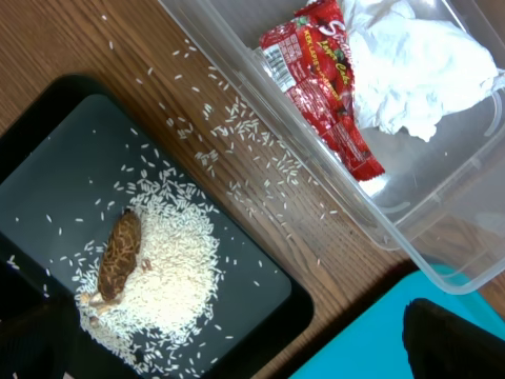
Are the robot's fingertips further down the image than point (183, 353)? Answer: nope
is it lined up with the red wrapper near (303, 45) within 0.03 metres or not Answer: nope
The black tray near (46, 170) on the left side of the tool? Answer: yep
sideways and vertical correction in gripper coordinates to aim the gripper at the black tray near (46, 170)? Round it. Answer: 16 centimetres left; 4 centimetres down
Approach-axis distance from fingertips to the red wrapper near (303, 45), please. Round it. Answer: 19 centimetres
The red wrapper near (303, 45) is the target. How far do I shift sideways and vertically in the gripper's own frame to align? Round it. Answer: 4 centimetres right; 6 centimetres up
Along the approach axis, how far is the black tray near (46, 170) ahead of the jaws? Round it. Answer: 19 centimetres
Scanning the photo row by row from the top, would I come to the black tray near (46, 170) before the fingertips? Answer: yep
